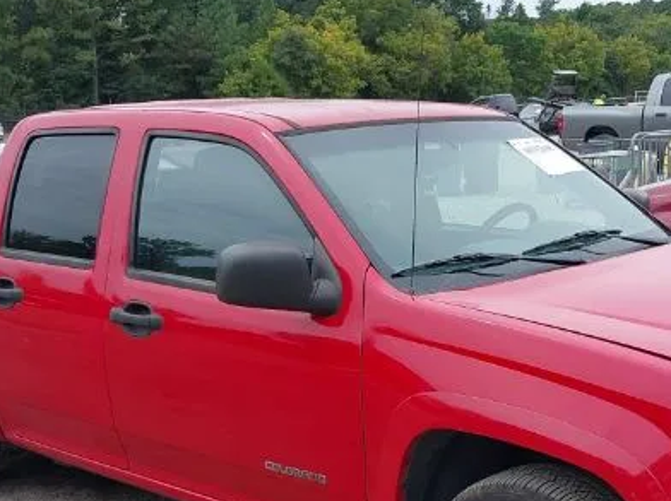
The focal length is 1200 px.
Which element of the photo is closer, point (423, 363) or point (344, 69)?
point (423, 363)

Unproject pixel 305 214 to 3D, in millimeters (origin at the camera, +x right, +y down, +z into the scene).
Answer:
(-90, -108, 3703)

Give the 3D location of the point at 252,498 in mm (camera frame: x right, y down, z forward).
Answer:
(-273, 813, 3892)

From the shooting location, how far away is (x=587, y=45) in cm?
5664

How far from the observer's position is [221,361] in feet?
12.6

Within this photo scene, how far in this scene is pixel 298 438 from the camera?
3643 millimetres

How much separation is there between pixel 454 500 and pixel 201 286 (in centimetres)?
120

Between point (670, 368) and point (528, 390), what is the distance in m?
0.38

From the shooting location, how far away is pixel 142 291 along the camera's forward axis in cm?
413

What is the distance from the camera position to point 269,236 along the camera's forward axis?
3.82m

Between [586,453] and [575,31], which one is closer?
[586,453]

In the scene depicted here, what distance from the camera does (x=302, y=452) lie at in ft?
12.0

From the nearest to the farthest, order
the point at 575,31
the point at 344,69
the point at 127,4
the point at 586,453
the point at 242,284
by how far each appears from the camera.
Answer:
the point at 586,453, the point at 242,284, the point at 344,69, the point at 575,31, the point at 127,4

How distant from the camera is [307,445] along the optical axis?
143 inches

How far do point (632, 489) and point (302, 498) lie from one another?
49.0 inches

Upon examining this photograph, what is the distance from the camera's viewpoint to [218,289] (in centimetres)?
347

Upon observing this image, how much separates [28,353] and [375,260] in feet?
5.77

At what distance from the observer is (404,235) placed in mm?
3712

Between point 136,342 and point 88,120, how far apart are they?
3.33 feet

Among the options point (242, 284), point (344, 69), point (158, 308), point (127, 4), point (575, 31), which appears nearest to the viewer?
point (242, 284)

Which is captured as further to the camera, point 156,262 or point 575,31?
point 575,31

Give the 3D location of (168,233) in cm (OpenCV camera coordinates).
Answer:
(-57, -6, 417)

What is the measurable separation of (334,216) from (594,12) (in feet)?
260
